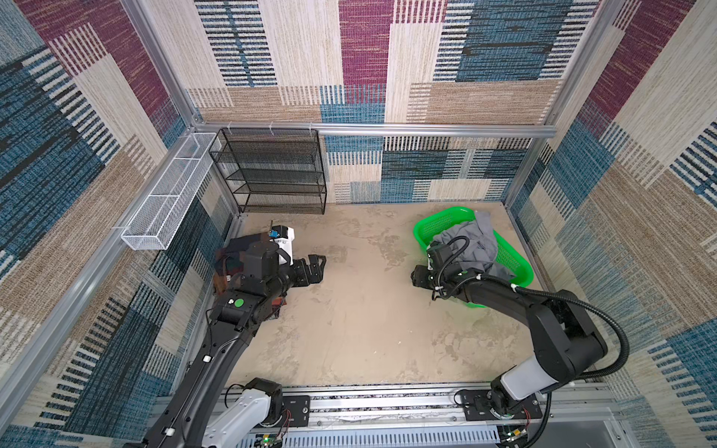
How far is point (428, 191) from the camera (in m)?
1.24
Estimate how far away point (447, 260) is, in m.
0.73
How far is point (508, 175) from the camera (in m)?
1.18
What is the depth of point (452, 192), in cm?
124.5
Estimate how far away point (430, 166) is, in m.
1.14
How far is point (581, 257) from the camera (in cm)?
86.9
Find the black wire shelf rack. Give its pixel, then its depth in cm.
(291, 179), 116.8 cm
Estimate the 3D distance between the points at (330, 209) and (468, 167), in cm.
59.6
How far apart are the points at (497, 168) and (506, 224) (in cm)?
23.5
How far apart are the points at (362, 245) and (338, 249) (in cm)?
9.5
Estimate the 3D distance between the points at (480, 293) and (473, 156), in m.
0.67
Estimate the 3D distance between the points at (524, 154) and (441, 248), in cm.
65.3
